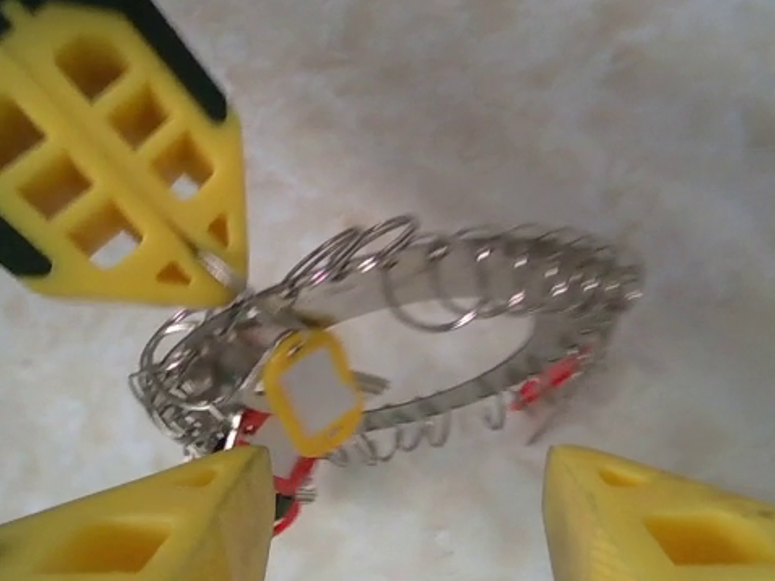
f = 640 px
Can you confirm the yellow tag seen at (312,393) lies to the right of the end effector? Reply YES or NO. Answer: NO
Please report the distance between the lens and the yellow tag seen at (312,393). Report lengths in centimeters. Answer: 16.2 cm
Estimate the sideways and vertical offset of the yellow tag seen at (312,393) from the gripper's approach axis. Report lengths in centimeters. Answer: left by 2.4 cm, down by 3.4 cm
